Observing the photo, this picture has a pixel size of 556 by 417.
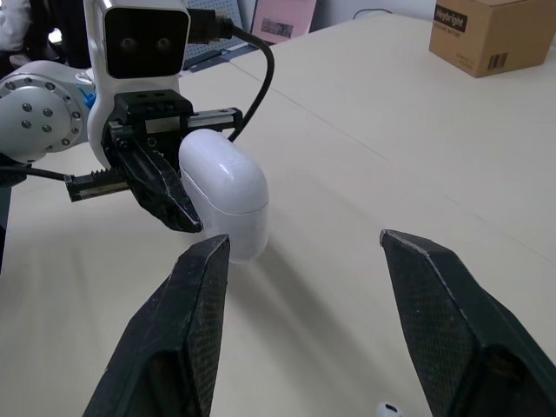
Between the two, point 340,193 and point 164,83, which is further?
point 340,193

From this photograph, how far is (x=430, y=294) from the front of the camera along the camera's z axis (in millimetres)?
72

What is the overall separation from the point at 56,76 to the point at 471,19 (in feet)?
1.731

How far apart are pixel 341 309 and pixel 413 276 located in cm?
18.1

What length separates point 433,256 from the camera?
0.074m

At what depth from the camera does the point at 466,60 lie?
1.682 feet

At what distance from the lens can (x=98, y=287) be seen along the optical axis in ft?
0.981

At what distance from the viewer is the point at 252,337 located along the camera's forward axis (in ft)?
0.800

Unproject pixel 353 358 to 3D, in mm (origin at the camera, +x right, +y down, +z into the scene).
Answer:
(49, 98, 223)

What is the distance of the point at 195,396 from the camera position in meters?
0.063

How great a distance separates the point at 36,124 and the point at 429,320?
26.9 centimetres

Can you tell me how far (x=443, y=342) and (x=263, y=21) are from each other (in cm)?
117.4

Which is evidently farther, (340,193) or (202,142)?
(340,193)

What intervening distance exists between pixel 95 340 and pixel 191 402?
0.787 ft

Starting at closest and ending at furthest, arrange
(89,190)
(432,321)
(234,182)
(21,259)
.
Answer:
1. (432,321)
2. (234,182)
3. (89,190)
4. (21,259)

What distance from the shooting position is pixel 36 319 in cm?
28.1

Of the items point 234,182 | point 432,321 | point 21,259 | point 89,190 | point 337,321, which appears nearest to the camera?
point 432,321

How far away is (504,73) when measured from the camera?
0.498m

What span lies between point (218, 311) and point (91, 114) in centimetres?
16.0

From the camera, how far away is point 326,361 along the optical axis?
22.3 centimetres

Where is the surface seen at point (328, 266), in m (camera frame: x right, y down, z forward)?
(0.041, 0.047, 0.284)

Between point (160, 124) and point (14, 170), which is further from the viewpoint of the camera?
point (14, 170)

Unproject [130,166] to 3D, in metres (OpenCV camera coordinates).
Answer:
(-0.074, -0.022, 0.169)
